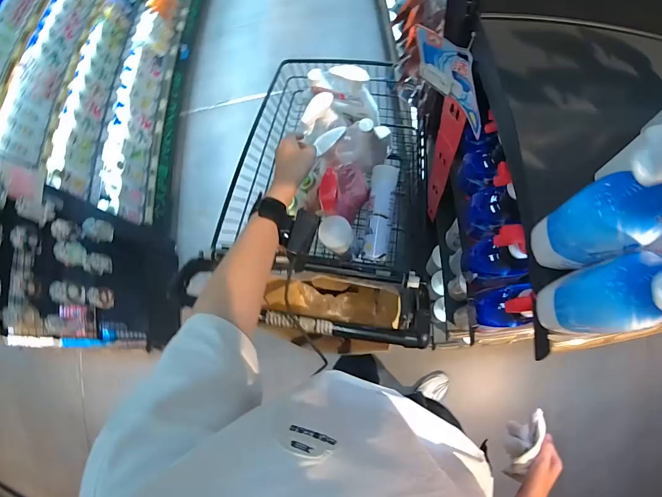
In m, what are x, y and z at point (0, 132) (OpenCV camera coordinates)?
(-1.032, -0.367, 0.815)

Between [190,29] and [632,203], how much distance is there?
2.43 meters

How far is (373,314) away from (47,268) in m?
0.98

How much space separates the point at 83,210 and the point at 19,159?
36.3 cm

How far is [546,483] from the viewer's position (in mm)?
434

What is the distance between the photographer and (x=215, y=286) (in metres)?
0.42

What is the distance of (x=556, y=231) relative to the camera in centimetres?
26.2

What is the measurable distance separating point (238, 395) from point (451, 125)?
1.868ft

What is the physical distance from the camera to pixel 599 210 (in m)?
0.21

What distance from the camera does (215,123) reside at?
1874mm

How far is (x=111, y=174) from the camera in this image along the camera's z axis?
1383 mm

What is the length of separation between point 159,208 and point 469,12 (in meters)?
1.60

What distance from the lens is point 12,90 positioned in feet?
2.74

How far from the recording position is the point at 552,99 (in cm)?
34.8

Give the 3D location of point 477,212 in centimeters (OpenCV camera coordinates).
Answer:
(24.3, -6.1, 60.3)

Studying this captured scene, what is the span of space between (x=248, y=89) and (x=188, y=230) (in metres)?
0.79

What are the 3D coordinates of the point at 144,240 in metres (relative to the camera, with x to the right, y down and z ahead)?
(-0.826, -0.039, 1.557)

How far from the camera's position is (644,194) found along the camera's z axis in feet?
0.56
